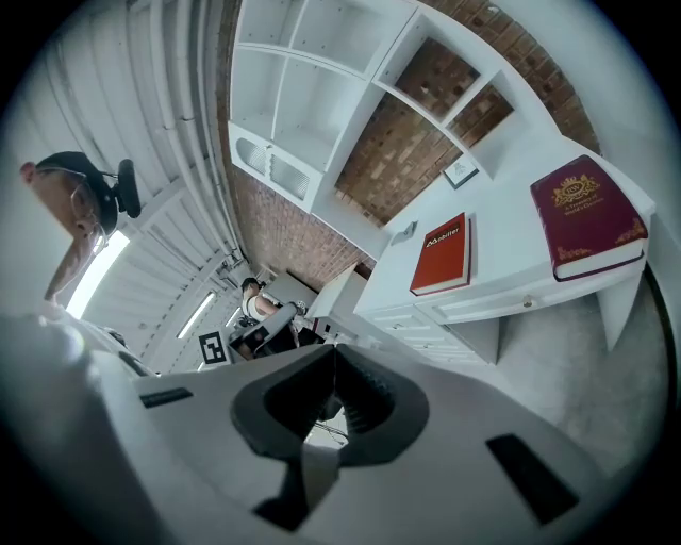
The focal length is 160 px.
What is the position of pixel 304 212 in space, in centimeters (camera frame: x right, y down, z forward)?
(-29.6, -51.4, 141.2)

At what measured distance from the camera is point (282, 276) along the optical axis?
2780 mm

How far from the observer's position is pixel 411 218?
86.3cm

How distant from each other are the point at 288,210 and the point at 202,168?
96.3cm

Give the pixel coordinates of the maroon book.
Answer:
[587, 216]

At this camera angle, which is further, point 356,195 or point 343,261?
point 343,261

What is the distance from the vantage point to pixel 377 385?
0.06m

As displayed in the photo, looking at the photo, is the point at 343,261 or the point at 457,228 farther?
the point at 343,261

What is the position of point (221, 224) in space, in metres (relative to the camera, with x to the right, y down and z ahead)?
(-1.580, -0.613, 1.899)

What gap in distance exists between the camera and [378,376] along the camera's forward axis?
0.06m

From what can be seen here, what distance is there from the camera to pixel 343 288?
4.809 feet

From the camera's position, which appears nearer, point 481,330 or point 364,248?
point 481,330

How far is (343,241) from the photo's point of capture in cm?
149.0

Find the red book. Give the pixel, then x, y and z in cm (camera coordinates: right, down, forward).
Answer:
(442,254), at (29.3, -3.9, 40.6)

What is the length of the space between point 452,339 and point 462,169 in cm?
70.6

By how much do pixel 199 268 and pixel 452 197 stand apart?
3682 mm

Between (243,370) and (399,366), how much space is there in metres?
0.07

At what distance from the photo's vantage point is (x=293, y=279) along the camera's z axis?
9.254 ft

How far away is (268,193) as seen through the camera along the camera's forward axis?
1.43m
